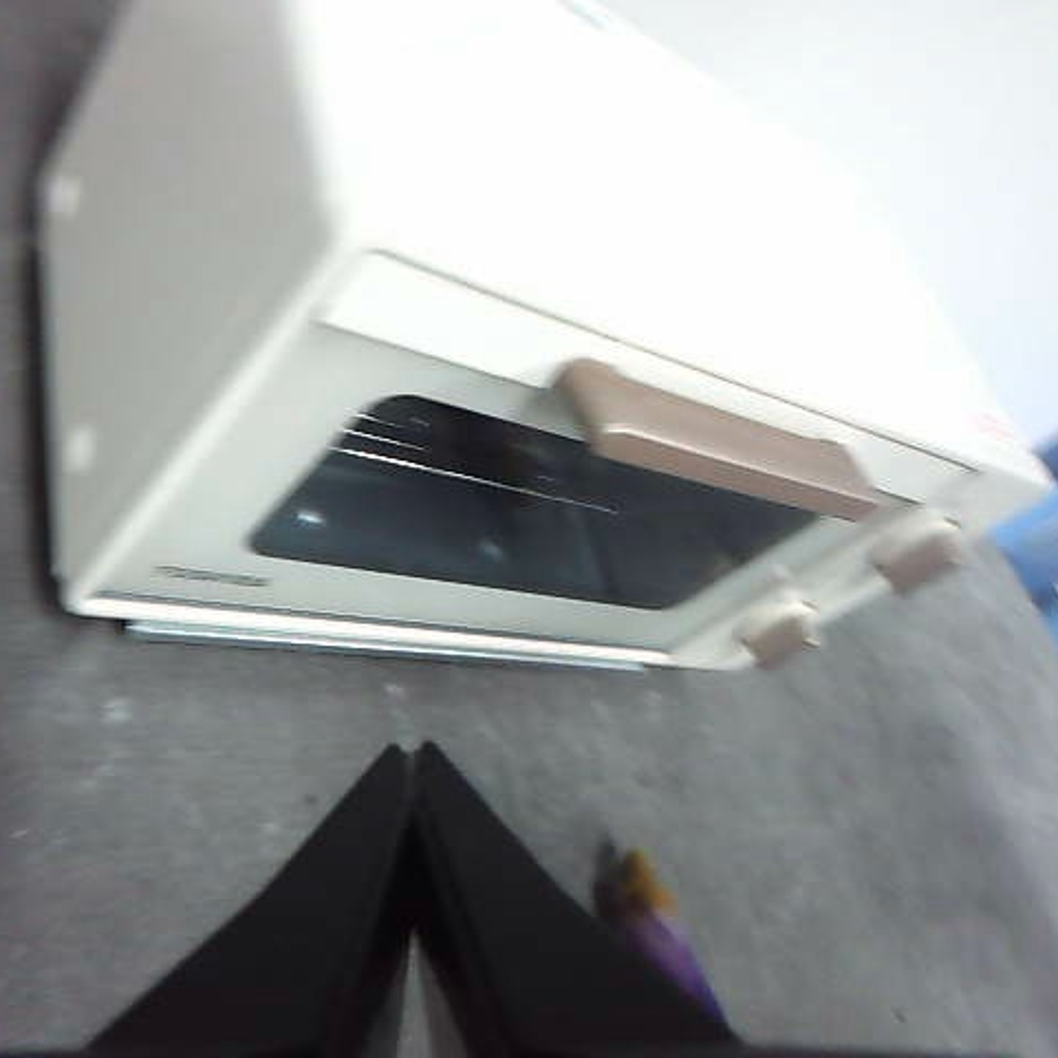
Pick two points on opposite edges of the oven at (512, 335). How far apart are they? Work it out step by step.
Physical size ≈ 37.4 cm
Opposite edges: (42, 335), (951, 335)
Size in the image = 951 − 42 = 909 px
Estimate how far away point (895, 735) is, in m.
0.662
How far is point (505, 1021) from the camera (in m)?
0.067
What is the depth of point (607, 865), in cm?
44.5
